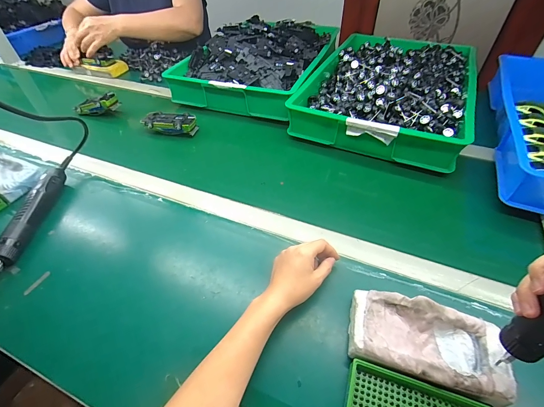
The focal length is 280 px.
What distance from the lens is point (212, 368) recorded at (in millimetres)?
293

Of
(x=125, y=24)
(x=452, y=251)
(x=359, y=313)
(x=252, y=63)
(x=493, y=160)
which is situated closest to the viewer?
(x=359, y=313)

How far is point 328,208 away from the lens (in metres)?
0.52

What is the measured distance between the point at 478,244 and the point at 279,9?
1.56 meters

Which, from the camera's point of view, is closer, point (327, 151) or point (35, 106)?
point (327, 151)

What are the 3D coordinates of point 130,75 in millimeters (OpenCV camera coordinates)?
(-500, -451, 997)

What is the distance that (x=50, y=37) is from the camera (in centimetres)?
114.4

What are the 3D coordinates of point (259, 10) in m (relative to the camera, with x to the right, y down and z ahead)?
(-0.066, -1.043, 1.528)

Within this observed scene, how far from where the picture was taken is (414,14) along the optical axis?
56.09 inches

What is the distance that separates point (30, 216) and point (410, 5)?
1.78m

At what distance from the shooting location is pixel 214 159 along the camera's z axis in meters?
0.67

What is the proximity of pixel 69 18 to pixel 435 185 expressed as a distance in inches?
54.16

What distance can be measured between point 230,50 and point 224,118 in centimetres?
17.6

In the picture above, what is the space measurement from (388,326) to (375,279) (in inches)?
3.16

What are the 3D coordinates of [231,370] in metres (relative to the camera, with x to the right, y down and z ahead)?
(-0.042, 0.175, 0.295)

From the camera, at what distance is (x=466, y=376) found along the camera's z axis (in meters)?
0.29

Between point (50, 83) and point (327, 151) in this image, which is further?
point (50, 83)

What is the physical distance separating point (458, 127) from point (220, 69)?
0.57 m

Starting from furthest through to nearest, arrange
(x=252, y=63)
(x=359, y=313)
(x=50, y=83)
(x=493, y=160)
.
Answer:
(x=50, y=83), (x=252, y=63), (x=493, y=160), (x=359, y=313)

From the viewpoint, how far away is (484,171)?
55.6cm

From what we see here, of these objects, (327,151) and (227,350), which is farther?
(327,151)

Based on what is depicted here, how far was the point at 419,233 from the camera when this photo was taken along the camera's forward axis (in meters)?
0.48

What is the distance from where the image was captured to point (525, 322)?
0.24 m
